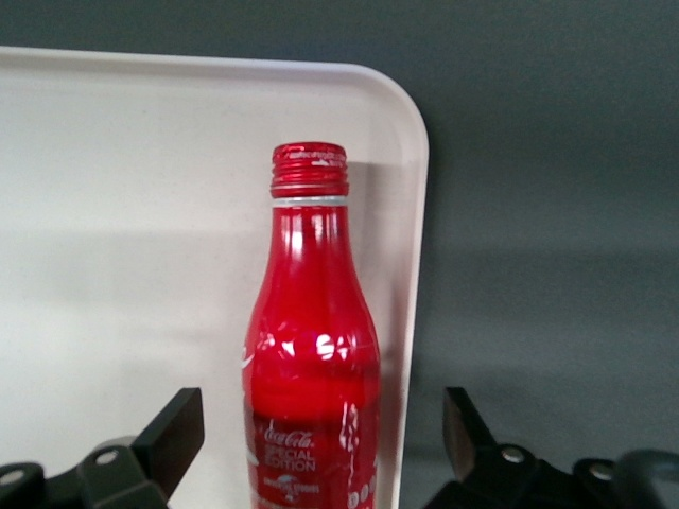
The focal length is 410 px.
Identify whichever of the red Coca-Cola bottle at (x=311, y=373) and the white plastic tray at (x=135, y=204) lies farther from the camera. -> the white plastic tray
